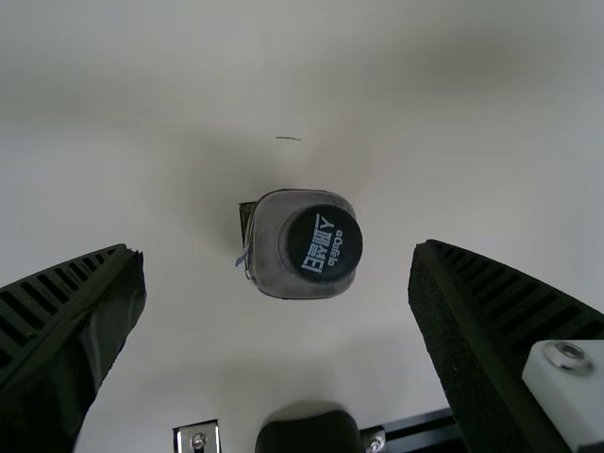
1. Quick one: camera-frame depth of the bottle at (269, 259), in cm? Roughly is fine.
roughly 19 centimeters
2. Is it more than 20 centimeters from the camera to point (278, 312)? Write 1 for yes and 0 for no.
1
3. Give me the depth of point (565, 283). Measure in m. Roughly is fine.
roughly 0.39 meters
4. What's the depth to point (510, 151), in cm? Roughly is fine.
roughly 39 centimeters
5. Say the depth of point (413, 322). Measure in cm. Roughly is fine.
roughly 36 centimeters
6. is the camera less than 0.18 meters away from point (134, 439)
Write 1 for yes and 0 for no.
0
